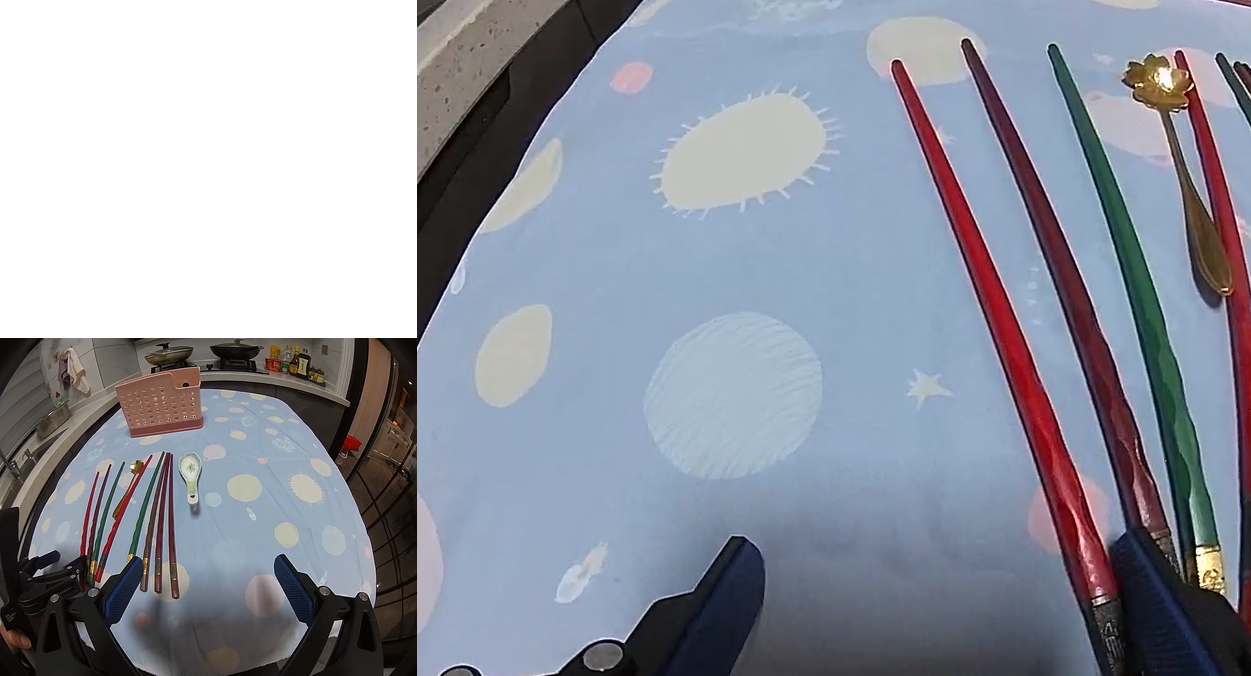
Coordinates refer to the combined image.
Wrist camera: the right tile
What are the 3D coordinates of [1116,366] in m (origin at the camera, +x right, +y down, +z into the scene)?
(0.067, 0.006, 0.123)

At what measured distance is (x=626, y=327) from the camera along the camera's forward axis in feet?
0.52

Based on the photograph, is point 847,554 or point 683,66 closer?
point 847,554

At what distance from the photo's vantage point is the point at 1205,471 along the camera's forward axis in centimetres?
10.8

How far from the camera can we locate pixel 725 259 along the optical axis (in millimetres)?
165

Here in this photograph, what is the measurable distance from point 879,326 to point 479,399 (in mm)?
129

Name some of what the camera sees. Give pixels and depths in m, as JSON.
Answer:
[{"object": "small gold flower-bowl spoon", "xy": [1185, 177], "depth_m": 0.156}, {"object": "blue spotted tablecloth", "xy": [748, 233], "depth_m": 0.169}]

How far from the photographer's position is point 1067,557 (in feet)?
0.35

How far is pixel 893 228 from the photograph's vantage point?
6.31 inches

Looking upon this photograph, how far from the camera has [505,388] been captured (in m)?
0.16

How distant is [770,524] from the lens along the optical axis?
12.2cm

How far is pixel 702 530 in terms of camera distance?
124mm

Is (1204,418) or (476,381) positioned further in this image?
(476,381)

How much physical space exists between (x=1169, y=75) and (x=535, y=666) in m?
0.28

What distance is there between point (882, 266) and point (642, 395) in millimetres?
74

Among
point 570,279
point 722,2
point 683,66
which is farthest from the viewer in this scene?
point 722,2

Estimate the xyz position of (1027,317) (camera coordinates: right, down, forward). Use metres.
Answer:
(0.049, -0.006, 0.138)

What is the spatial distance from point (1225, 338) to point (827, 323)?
10.7cm
